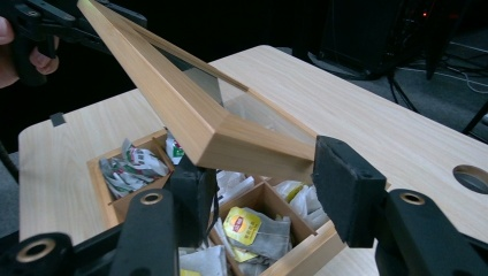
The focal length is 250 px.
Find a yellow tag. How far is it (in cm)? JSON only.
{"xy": [243, 221], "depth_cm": 23.6}
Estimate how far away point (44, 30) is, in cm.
19.9
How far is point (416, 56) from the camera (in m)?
1.854
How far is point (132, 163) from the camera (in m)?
0.275
